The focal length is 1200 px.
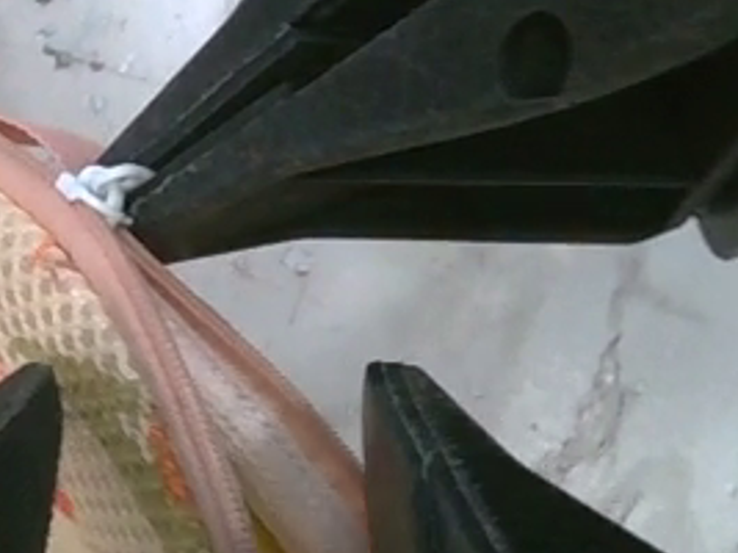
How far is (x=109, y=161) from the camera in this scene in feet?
0.52

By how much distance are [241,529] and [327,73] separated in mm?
53

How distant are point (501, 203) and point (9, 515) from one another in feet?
0.26

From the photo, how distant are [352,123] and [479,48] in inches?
0.74

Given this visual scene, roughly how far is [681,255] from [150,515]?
0.22m

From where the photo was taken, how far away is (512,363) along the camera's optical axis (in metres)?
0.32

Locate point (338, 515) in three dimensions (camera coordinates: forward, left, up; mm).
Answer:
(149, 4, -29)

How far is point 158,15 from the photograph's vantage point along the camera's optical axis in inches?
12.68

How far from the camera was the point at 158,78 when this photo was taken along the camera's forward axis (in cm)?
32.0

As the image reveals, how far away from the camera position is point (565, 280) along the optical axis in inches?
12.93

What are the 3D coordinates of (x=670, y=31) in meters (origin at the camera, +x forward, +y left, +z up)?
(0.097, -0.024, 0.020)

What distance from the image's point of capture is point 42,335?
150mm

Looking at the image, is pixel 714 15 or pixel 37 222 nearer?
pixel 714 15

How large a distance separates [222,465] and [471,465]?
1.72 inches

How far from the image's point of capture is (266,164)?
0.457 feet

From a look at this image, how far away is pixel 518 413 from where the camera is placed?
322 millimetres

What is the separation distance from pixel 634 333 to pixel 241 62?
211 millimetres

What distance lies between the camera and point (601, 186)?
0.15 meters

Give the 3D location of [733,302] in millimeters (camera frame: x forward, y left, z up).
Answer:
(334, -98, -7)
